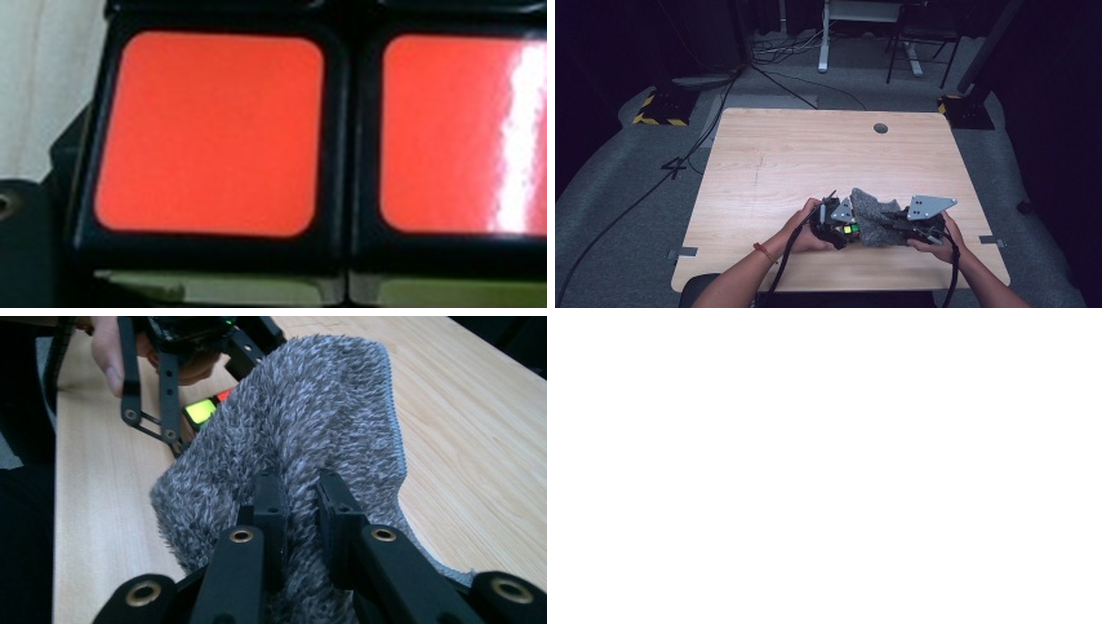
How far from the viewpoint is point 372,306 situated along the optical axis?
7.2cm

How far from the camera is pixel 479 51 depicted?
62mm

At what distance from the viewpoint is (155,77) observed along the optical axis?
0.218 feet

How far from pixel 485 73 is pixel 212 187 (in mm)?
27

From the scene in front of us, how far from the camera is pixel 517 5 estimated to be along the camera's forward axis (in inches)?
2.49

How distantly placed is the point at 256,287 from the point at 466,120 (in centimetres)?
2.5

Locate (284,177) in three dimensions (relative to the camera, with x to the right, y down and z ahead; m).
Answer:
(0.001, 0.002, 0.061)

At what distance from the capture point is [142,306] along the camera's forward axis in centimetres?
8.1

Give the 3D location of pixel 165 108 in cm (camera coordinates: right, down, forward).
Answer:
(-1.0, -0.4, 6.5)

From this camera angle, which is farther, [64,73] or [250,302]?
[64,73]

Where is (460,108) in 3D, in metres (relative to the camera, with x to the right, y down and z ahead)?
(0.017, -0.004, 0.061)

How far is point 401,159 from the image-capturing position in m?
0.060

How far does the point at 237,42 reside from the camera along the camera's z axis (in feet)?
0.219

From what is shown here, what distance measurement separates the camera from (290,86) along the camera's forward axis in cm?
6.4

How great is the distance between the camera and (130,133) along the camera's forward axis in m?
0.065

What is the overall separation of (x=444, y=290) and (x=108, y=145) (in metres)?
0.033

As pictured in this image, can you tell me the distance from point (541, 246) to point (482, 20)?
0.023 metres

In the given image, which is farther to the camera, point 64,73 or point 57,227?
point 64,73
